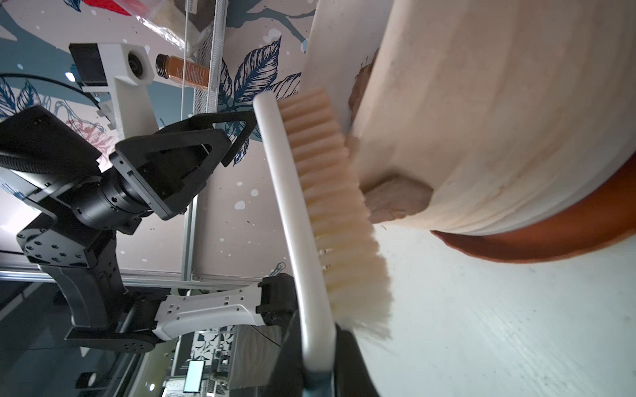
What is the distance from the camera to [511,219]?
0.12 metres

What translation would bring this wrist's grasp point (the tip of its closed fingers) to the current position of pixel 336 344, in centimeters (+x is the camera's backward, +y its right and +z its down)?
(2.1, 0.5, -0.5)

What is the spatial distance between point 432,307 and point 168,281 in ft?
2.62

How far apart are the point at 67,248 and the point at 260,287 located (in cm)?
28.4

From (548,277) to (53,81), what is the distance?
2.842 ft

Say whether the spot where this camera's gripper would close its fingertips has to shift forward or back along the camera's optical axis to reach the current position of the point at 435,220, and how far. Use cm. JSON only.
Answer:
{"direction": "forward", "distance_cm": 2.9}

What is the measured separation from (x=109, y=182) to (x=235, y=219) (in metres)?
0.50

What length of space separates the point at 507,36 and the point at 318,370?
10.9 cm

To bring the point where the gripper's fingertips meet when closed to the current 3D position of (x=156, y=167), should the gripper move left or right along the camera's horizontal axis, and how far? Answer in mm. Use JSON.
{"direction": "left", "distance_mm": 137}

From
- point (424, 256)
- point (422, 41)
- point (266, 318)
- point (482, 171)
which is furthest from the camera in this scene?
point (266, 318)

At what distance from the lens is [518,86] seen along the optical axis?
0.245ft

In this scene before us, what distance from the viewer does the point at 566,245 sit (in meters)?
0.13

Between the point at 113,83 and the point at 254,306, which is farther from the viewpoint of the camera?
the point at 254,306

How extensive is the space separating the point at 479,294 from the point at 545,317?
0.05 m

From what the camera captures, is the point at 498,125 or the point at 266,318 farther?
the point at 266,318

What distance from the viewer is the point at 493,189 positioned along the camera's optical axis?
105 mm

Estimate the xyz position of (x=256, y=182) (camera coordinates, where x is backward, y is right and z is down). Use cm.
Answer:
(-68.7, -19.3, -3.9)

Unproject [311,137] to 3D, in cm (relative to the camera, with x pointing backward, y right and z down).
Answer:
(-8.7, -0.3, -2.1)

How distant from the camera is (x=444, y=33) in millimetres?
68

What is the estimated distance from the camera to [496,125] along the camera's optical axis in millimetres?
83

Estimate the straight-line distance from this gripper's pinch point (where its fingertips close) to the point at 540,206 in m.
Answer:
0.12

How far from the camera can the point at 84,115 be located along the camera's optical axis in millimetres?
532

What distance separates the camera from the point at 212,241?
0.74 meters

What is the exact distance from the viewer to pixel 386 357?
0.997 feet

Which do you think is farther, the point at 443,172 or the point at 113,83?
the point at 113,83

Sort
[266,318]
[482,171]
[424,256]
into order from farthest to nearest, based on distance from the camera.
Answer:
[266,318]
[424,256]
[482,171]

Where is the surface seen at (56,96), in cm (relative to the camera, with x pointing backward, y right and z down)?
(-50.7, -59.7, -21.2)
